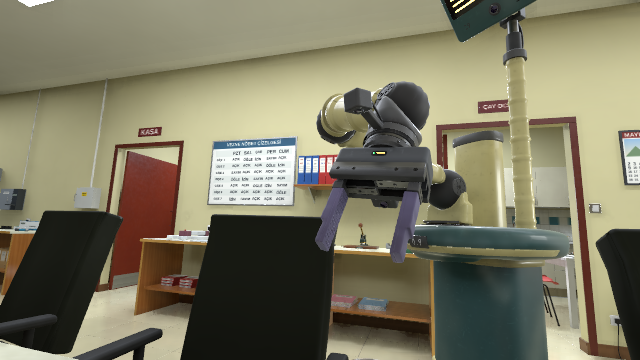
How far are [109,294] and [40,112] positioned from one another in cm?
349.7

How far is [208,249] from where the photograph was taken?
1.004 metres

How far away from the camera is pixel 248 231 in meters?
0.999

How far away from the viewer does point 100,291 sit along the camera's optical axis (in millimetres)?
4333

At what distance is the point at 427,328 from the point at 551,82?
2699 mm

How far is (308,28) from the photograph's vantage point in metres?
3.508

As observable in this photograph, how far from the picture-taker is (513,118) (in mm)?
841

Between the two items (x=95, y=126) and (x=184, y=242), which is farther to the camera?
(x=95, y=126)

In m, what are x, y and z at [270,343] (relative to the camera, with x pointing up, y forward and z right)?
(-0.446, 0.850, -0.135)

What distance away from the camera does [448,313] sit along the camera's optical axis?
0.914 meters

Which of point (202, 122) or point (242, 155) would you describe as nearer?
point (242, 155)

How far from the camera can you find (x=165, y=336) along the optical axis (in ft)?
8.916

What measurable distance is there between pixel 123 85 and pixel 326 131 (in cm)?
530.8

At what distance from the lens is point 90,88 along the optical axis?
198.08 inches

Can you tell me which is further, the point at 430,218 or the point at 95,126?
the point at 95,126

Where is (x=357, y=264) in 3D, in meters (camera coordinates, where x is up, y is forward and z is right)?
(-0.906, 3.336, 0.402)

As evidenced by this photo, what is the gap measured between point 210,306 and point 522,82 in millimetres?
1092

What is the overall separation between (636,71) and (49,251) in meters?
4.481

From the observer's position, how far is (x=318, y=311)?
33.51 inches

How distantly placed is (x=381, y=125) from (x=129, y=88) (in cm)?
547.9

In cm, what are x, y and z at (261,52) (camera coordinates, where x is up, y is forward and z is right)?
(164.9, 402.5, -75.7)

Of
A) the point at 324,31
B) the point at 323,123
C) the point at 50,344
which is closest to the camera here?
the point at 323,123

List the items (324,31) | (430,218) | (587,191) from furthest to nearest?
(324,31), (587,191), (430,218)
